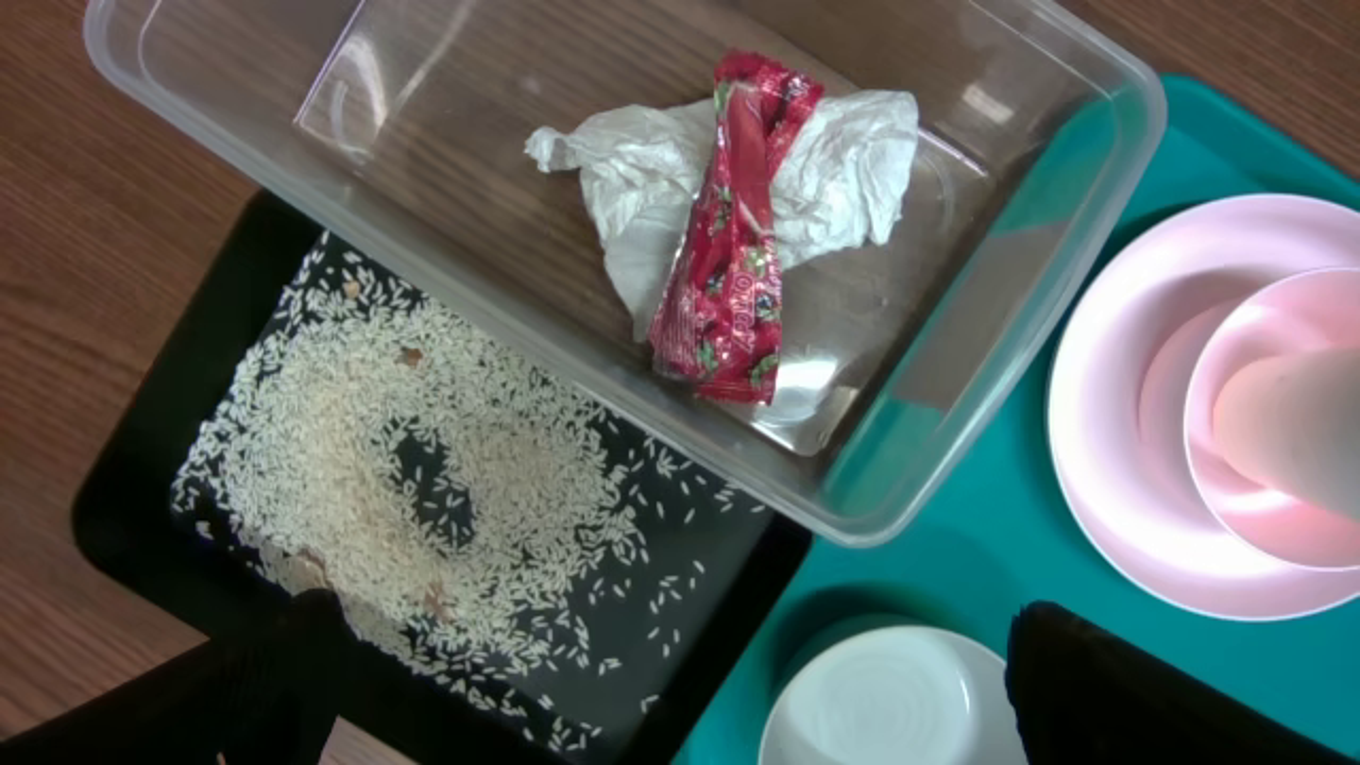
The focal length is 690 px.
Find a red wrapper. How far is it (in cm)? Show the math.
Location: (715, 332)
Edge pixels: (706, 395), (760, 55)
Span in the image = √((760 - 706)² + (395 - 55)²) = 344 px
Physical span ≈ 13.3 cm
Depth = focal length · physical span / span in the image = 690 · 13.3 / 344 = 26.7 cm
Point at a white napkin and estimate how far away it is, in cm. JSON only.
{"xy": [640, 149], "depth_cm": 26.0}
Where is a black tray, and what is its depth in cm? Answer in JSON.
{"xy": [143, 551], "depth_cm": 31.3}
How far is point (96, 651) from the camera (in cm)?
32.6
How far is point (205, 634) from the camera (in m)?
0.308
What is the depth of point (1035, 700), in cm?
8.9
